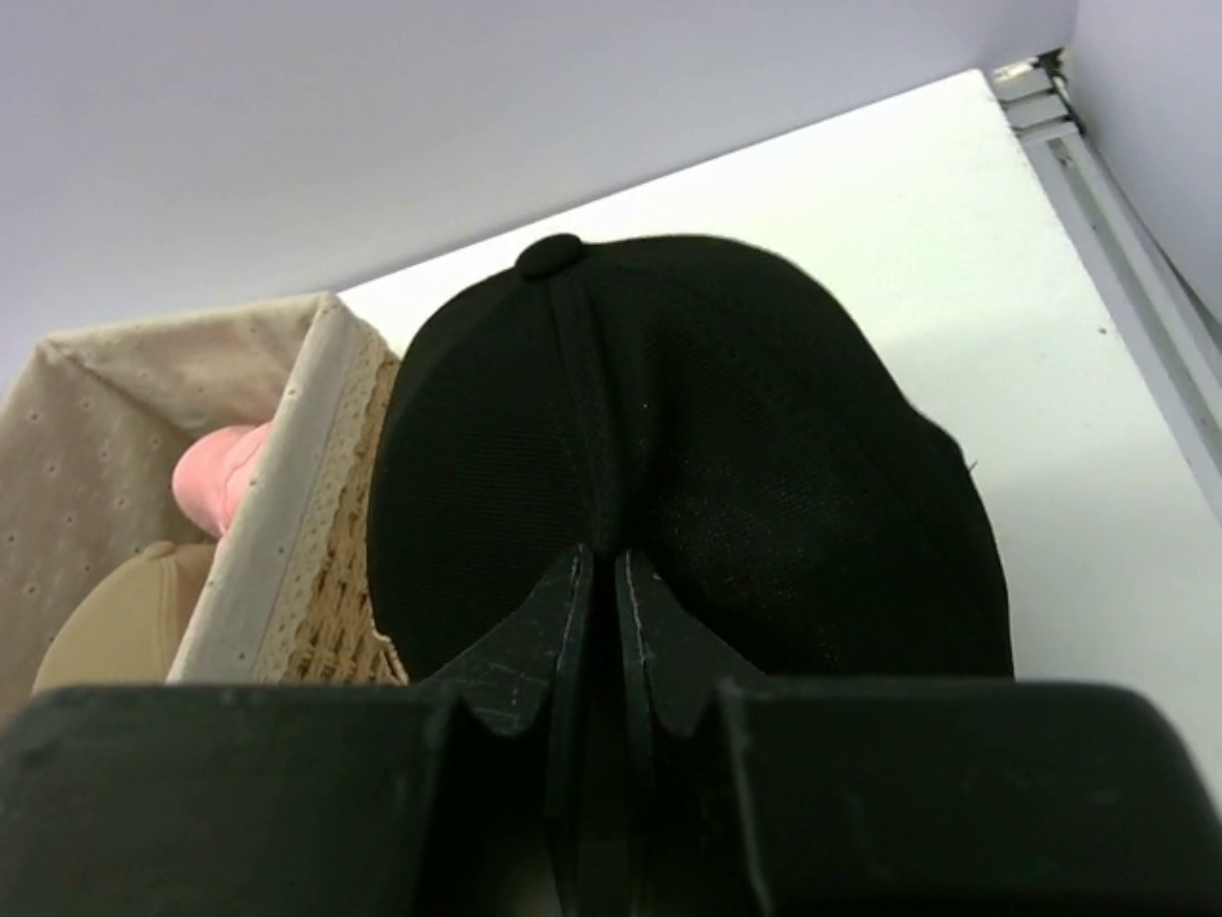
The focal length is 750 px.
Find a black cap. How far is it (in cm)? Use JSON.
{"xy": [673, 400], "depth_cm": 14.8}
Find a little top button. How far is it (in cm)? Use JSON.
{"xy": [554, 253], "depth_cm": 16.9}
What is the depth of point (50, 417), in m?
0.469
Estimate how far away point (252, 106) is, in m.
0.523
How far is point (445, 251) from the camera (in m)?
0.650
